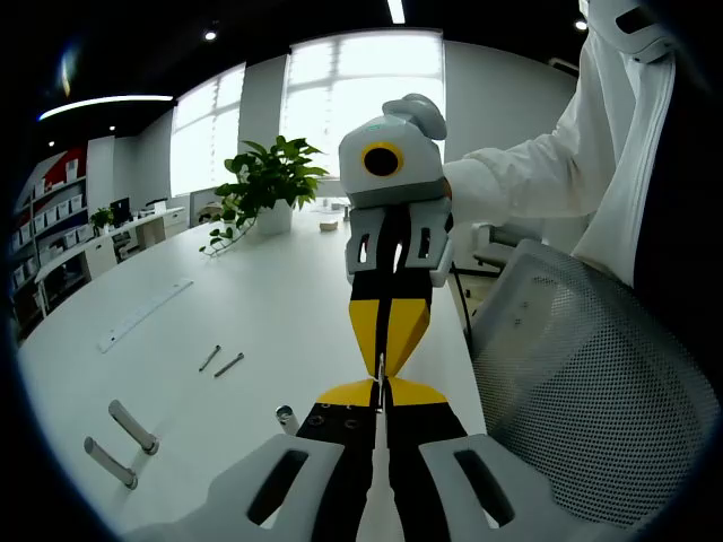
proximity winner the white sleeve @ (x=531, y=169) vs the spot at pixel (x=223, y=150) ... white sleeve @ (x=531, y=169)
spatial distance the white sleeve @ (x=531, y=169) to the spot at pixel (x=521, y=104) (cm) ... 253.9
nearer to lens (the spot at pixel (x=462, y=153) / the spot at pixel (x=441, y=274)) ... spot at pixel (x=441, y=274)
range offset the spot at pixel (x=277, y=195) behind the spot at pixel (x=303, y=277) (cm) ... 21.5
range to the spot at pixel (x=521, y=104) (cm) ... 167.1
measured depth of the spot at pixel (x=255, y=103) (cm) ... 206.9
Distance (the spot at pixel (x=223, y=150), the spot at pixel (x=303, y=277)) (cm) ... 327.0
